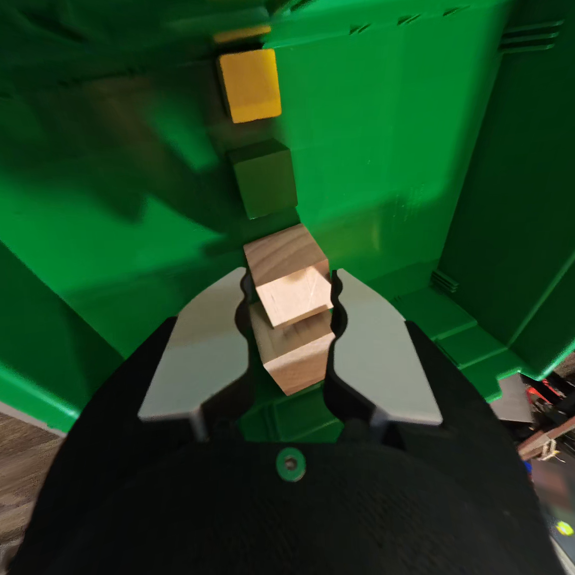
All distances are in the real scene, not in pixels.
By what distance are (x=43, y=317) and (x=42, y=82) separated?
0.102 meters

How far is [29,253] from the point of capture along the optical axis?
0.126 meters

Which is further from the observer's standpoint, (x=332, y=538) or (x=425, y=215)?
(x=425, y=215)

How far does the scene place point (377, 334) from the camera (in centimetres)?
8.7

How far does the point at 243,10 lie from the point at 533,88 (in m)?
0.153

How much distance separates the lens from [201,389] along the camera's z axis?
0.227ft

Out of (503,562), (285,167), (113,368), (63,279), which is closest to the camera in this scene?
(503,562)

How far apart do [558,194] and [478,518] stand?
16.5cm

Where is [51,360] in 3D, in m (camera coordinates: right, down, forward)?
(-0.115, 0.035, 0.129)

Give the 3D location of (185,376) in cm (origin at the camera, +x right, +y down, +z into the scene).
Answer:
(-2.8, 2.5, 7.3)

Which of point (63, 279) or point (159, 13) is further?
point (63, 279)

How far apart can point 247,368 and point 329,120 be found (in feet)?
0.408

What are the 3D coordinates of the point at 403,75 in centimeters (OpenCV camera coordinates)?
(5.7, -10.5, 12.6)

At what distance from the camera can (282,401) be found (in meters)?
0.188

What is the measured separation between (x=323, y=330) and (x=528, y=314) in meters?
0.139

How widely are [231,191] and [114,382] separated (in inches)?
3.99

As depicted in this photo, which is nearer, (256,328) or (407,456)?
(407,456)

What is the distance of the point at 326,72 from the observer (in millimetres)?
116

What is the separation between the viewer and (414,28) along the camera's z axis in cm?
11.5

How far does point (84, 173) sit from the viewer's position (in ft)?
0.370

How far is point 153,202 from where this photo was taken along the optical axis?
0.420ft

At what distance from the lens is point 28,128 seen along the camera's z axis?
0.099 metres

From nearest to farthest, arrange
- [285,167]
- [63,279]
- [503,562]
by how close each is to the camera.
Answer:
[503,562]
[285,167]
[63,279]
